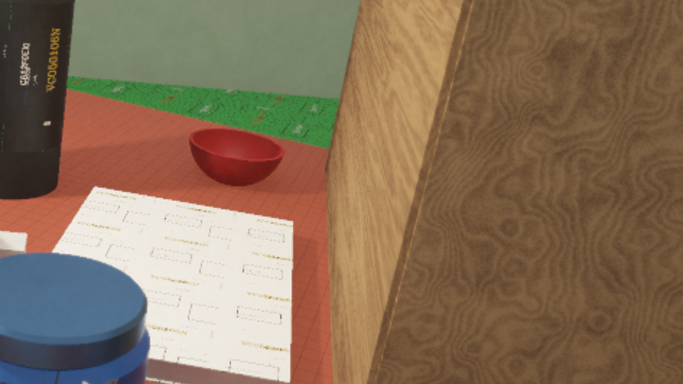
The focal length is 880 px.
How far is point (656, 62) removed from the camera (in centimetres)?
35.2

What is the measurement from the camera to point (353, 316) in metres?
0.486

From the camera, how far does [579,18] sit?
34.5 cm

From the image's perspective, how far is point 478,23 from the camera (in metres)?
0.345
